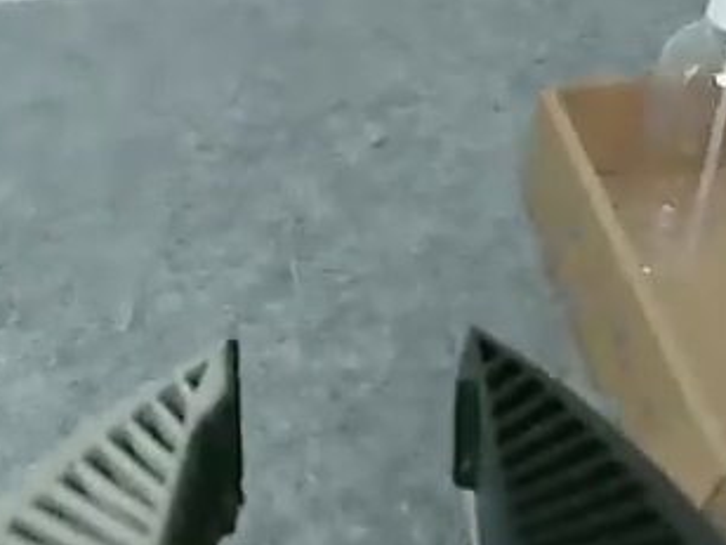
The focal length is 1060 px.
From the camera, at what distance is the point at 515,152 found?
1.419 feet

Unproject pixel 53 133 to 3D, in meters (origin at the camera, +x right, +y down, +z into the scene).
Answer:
(-0.125, -0.056, 0.425)

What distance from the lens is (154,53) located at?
0.46m

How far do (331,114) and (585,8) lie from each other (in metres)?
0.14

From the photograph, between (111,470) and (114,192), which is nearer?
(111,470)

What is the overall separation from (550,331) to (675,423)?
0.07 m

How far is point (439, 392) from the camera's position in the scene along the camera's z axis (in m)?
0.36

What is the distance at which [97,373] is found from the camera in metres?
0.36

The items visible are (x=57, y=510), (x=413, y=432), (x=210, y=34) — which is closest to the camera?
(x=57, y=510)

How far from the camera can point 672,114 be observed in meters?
0.35

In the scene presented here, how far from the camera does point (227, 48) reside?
46.4cm

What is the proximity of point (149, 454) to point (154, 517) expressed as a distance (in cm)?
1.0

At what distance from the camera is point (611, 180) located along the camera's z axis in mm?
419

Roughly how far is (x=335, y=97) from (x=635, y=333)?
0.18m

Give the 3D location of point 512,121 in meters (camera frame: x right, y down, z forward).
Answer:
(0.063, -0.063, 0.443)

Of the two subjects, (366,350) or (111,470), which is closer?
(111,470)

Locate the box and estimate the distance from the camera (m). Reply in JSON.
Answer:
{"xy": [644, 333], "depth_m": 0.320}

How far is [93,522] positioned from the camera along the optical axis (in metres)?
0.10
